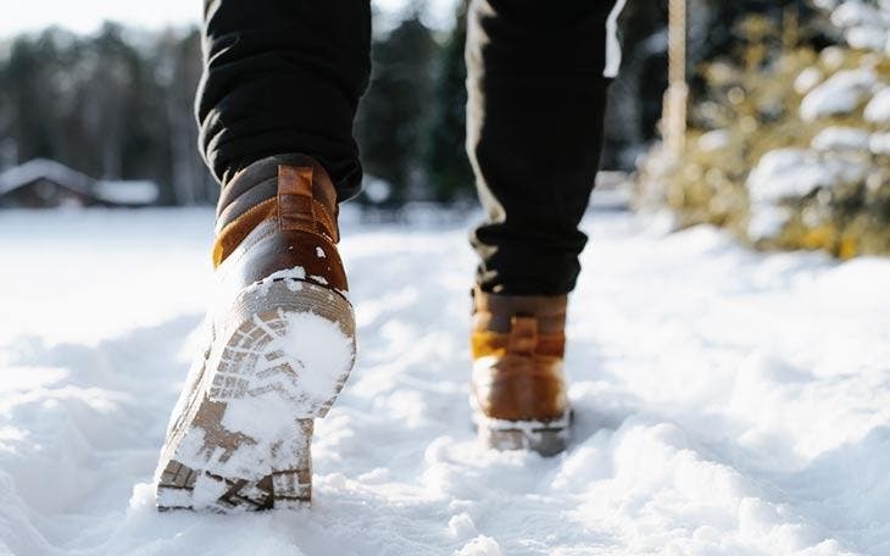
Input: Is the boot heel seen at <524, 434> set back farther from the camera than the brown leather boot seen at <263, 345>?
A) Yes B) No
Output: A
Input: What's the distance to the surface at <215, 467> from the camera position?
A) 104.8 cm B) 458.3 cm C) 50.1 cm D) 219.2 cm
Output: A
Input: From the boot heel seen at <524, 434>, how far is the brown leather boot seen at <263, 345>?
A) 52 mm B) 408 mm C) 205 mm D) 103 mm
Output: B
